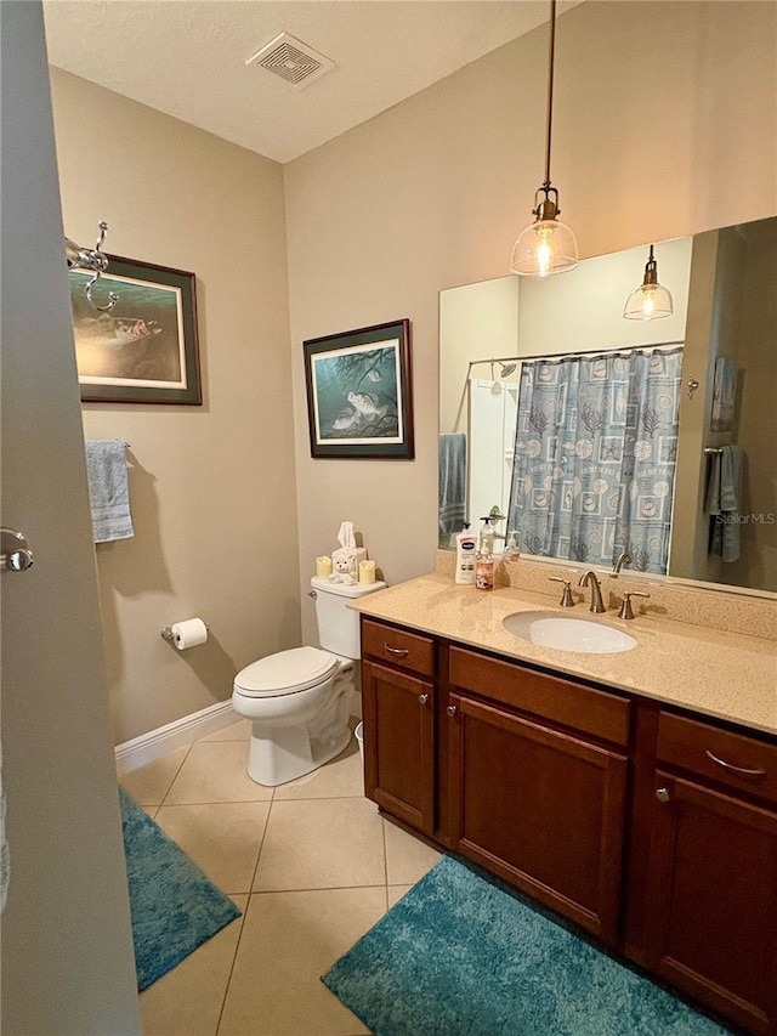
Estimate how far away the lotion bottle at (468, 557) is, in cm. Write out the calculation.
Opposite edges: (467, 528), (465, 585)
Real size ≈ 21.9 cm
Size in the image = sqrt((467 - 465)^2 + (585 - 528)^2) = 57 px
Focal length ≈ 530 px
Depth = focal length * real size / size in the image = 530 * 21.9 / 57 = 203.6 cm
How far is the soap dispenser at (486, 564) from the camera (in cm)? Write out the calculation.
Opposite edges: (484, 544), (483, 590)
Real size ≈ 17.3 cm
Size in the image = sqrt((484 - 483)^2 + (590 - 544)^2) = 46 px
Depth = focal length * real size / size in the image = 530 * 17.3 / 46 = 199.3 cm
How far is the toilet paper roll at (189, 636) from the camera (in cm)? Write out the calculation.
Opposite edges: (172, 639), (207, 628)
Real size ≈ 16.6 cm
Size in the image = sqrt((207 - 172)^2 + (639 - 628)^2) = 37 px
Depth = focal length * real size / size in the image = 530 * 16.6 / 37 = 237.8 cm
